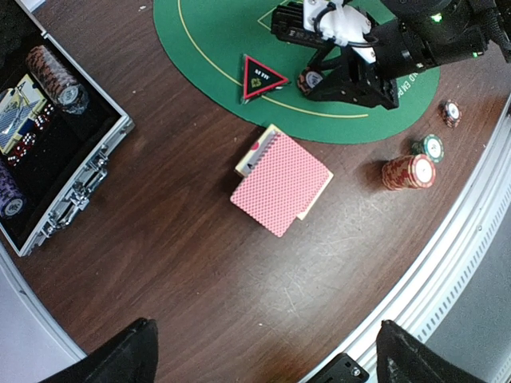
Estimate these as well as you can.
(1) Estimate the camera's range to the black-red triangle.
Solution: 29.5 cm.
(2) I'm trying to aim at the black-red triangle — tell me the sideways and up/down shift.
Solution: 0.5 cm to the left, 9.4 cm up.
